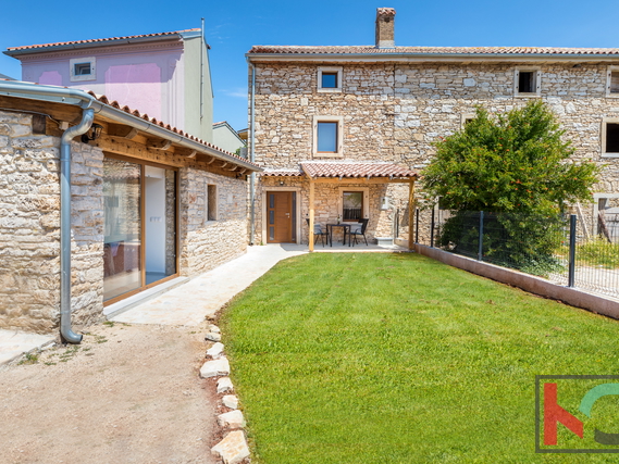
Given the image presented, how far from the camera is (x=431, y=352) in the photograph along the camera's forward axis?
3742 millimetres

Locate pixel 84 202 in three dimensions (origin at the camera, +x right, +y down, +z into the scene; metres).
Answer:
(-2.59, -0.34, 4.26)

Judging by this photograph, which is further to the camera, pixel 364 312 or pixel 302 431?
pixel 364 312

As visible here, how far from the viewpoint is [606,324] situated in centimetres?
470

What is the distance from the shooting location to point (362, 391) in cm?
292

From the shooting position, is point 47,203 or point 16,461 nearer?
point 16,461

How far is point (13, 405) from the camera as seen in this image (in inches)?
105

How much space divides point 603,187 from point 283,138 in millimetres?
11988

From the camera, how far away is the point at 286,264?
9376 mm

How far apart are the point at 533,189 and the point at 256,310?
268 inches

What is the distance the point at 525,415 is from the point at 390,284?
448 centimetres

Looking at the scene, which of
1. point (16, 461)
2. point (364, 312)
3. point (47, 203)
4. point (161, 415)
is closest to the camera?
point (16, 461)

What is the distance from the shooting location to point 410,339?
409cm

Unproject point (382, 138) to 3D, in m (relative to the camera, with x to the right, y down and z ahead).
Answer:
(2.70, -3.48, 14.17)

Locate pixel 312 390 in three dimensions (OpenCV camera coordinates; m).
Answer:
(0.02, 1.23, 2.93)

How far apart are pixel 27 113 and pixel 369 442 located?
14.4 feet

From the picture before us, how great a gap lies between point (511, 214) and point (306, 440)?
6640 mm

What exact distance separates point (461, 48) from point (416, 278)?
11.9m

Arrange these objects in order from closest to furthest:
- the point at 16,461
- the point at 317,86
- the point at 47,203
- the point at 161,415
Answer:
1. the point at 16,461
2. the point at 161,415
3. the point at 47,203
4. the point at 317,86

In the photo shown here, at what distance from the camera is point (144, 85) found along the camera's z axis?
11753mm

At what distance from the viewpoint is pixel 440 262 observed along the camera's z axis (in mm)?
10023

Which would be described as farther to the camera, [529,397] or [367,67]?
[367,67]

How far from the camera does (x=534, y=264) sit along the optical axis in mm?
7286
